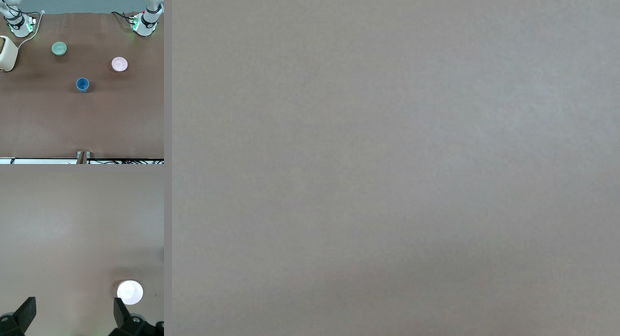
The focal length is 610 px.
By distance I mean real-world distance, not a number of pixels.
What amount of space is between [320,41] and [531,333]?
361mm

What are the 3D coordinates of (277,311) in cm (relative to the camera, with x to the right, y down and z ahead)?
(-12.4, 15.0, 63.8)

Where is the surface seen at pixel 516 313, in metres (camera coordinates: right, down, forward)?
(0.124, 0.149, 0.608)

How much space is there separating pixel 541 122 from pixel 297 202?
10.19 inches

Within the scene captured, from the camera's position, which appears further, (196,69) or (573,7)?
(196,69)

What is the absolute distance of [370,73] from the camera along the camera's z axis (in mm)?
625

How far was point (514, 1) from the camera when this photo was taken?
0.61 meters

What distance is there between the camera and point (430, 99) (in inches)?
24.34

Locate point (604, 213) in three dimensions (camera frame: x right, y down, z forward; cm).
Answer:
(21.0, 4.5, 59.7)

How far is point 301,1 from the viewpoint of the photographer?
63.2 centimetres

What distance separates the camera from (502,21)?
1.999 feet

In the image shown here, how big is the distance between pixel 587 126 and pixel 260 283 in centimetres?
36.8

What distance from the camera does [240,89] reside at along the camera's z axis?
640mm

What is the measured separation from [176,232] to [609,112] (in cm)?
45.6

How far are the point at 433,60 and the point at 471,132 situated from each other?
0.257 ft

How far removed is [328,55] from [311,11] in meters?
0.04

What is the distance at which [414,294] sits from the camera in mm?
620

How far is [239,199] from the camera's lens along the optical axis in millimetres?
641

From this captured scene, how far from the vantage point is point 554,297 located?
603 millimetres
